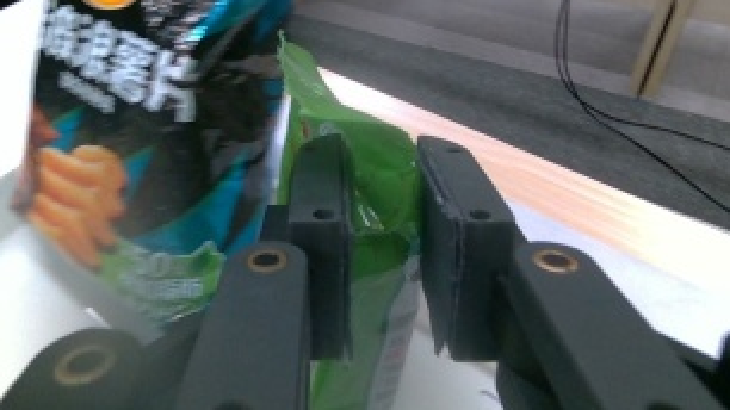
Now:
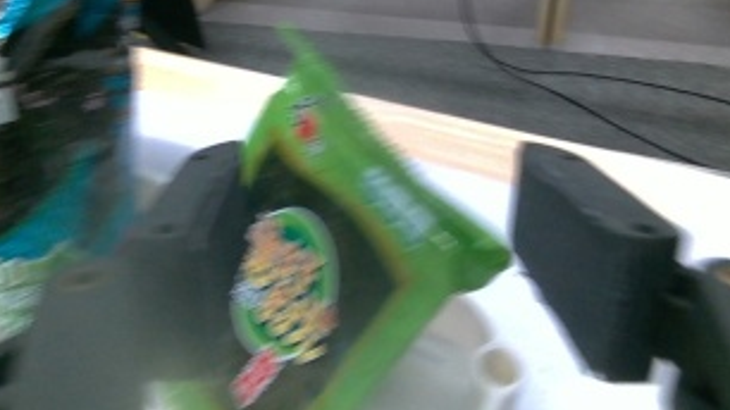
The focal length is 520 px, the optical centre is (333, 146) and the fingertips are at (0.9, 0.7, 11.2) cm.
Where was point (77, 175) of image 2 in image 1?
[233, 177]
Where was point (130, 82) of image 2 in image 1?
[282, 88]
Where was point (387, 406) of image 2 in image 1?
out of view
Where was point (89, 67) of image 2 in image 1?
[254, 72]
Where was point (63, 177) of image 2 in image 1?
[221, 179]
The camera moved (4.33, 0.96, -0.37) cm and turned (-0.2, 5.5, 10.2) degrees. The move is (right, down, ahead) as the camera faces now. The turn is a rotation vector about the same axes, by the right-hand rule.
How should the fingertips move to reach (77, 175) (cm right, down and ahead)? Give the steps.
Match in image 1: (233, 177)
Lens distortion: small
Without the rotation = (233, 177) rotated by (0.2, -5.5, -10.2) degrees = (188, 198)
Disparity in x = 188 - 77 = 111 px
Pixels from centre = 188 - 333 = -145 px
Depth = (focal length * move right - pixels from centre * move ahead) / disparity = (520 * 4.33 - (-145) * (-0.37)) / 111 = (2251.6 - 53.65) / 111 = 2197.95 / 111 = 19.8 cm
Right of the camera = (x - centre x) * depth / focal length = (77 - 333) * 19.8 / 520 = -9.7 cm
Down from the camera = (y - centre y) * depth / focal length = (175 - 146) * 19.8 / 520 = 1.1 cm
Offset = (right, down, depth) - fingertips = (-9.7, 1.1, 19.8) - (0.9, 0.7, 11.2) = (-10.6, 0.4, 8.6) cm
Is that point where the fingertips would close? no
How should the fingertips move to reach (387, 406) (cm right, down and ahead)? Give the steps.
Match in image 1: out of view, so can't triangulate
Depth ~ 19.5 cm
Right of the camera = (x - centre x) * depth / focal length = (387 - 333) * 19.5 / 520 = 2.0 cm
Down from the camera = (y - centre y) * depth / focal length = (406 - 146) * 19.5 / 520 = 9.8 cm
Offset = (right, down, depth) - fingertips = (2.0, 9.8, 19.5) - (0.9, 0.7, 11.2) = (1.1, 9.1, 8.3) cm
Is that point where the fingertips would close? no
